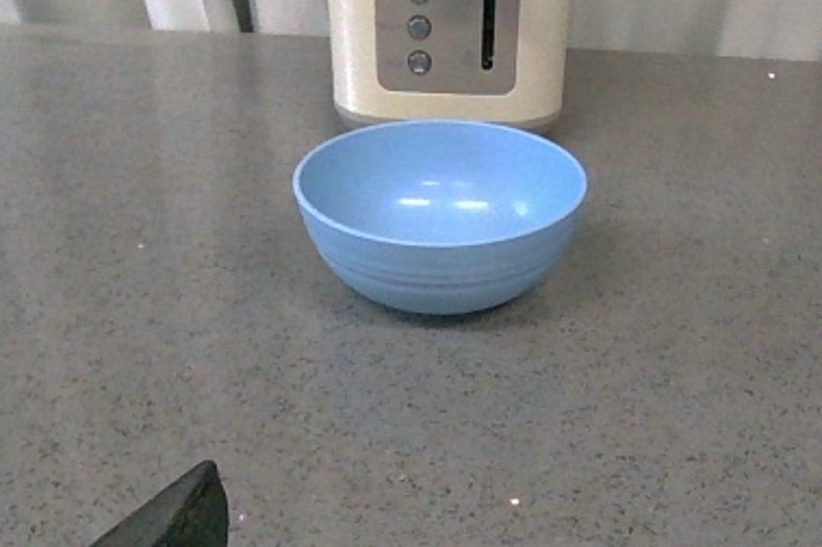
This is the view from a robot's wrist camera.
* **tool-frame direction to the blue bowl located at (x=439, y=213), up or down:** down
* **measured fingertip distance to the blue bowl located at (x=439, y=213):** 38.3 centimeters
